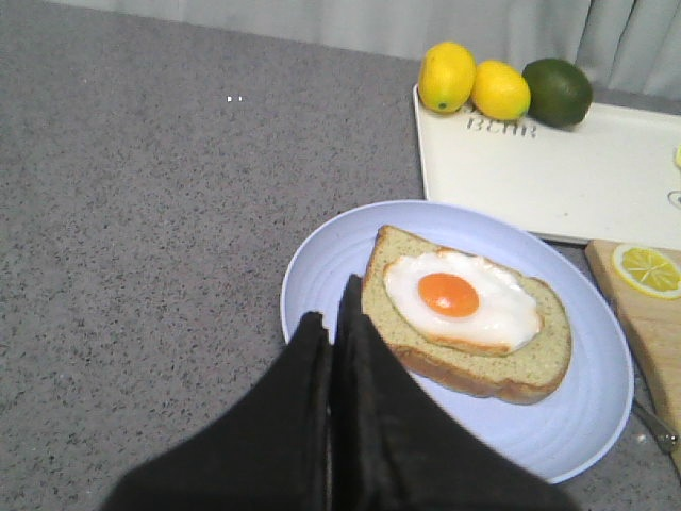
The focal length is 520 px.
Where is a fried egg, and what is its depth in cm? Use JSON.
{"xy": [466, 303], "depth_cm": 34.0}
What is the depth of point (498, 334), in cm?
32.8
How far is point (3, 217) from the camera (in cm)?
39.6
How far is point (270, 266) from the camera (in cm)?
39.4
